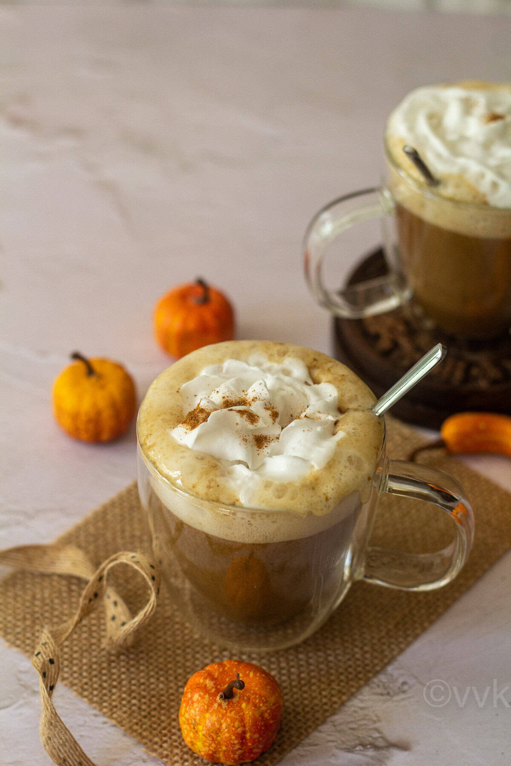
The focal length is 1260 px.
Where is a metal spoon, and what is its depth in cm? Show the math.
Position in the image: (410, 378)
Endpoints: (374, 412), (444, 346)
Span in the image = √((444 − 374)² + (412 − 346)²) = 96 px
True span ≈ 3.3 cm
Depth = focal length × true span ÷ span in the image = 1260 × 3.3 ÷ 96 = 43.3 cm
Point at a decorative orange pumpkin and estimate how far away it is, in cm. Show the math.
Position in the image: (94, 399)
Endpoints: (71, 354), (116, 437)
Span in the image = √((116 − 71)² + (437 − 354)²) = 94 px
True span ≈ 4.2 cm
Depth = focal length × true span ÷ span in the image = 1260 × 4.2 ÷ 94 = 56.3 cm
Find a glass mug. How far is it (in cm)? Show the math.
Position in the image: (291, 564)
Endpoints: (162, 570), (472, 534)
Span in the image = √((472 − 162)² + (570 − 534)²) = 312 px
True span ≈ 11.1 cm
Depth = focal length × true span ÷ span in the image = 1260 × 11.1 ÷ 312 = 44.8 cm
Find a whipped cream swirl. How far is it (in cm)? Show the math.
Position in the image: (260, 419)
Endpoints: (184, 408), (345, 434)
Span in the image = √((345 − 184)² + (434 − 408)²) = 163 px
True span ≈ 5.6 cm
Depth = focal length × true span ÷ span in the image = 1260 × 5.6 ÷ 163 = 43.3 cm
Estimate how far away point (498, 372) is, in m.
0.568
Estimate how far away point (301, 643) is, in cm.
47.9
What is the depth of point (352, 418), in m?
0.436
